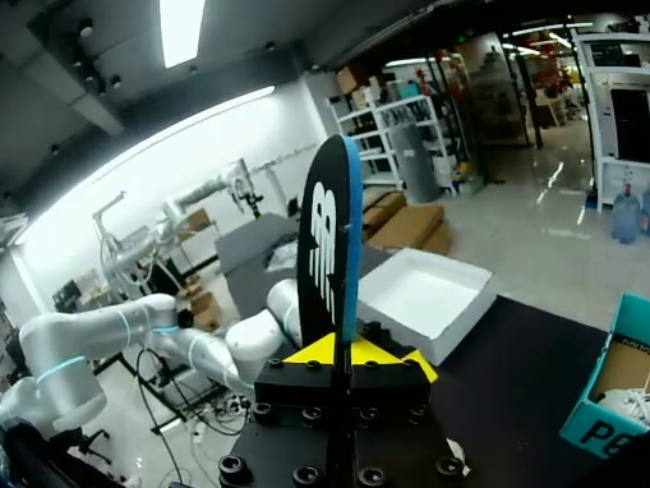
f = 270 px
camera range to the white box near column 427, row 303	793mm
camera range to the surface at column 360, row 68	4197mm
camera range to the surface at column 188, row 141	4115mm
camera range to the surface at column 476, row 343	579mm
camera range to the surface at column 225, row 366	467mm
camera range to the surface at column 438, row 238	2233mm
